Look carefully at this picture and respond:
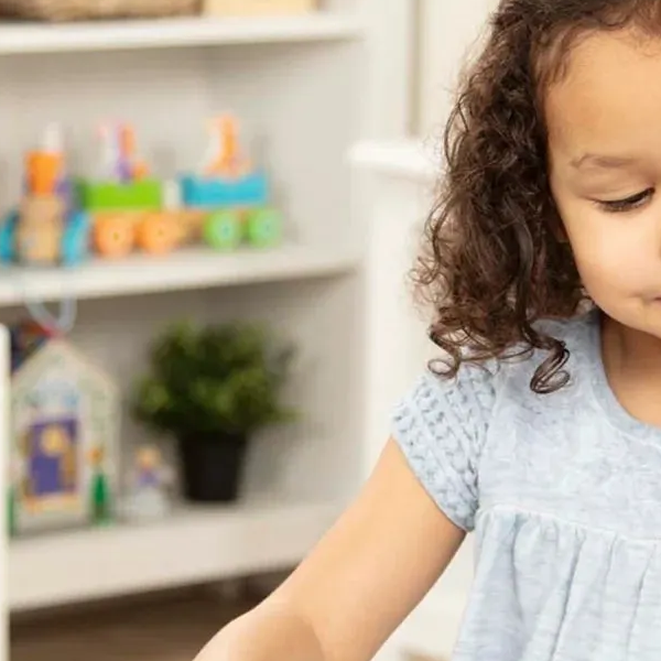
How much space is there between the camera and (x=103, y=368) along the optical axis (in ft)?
12.3

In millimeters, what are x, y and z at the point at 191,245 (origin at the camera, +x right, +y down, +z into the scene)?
(-196, -120, 3673)

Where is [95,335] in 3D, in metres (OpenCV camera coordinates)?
(-0.34, 0.01, 3.74)

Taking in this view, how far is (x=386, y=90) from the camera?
141 inches

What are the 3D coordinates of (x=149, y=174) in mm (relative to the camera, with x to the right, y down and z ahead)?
(-254, -219, 3672)

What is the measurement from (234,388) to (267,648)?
2460mm

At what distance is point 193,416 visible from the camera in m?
3.66

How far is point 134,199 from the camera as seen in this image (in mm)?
3557

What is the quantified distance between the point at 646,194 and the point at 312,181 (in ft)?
8.33

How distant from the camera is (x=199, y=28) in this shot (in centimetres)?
345

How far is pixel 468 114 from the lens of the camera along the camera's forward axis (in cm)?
129

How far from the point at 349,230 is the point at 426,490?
7.77ft

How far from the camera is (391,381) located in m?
3.12

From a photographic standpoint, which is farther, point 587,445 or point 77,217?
point 77,217

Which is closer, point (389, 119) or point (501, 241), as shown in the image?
point (501, 241)

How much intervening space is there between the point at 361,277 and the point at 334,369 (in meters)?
0.15

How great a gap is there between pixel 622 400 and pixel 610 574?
97mm

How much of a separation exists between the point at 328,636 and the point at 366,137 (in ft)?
7.88

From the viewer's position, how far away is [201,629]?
12.1ft

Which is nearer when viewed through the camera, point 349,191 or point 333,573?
point 333,573

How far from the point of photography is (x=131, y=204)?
11.7 feet
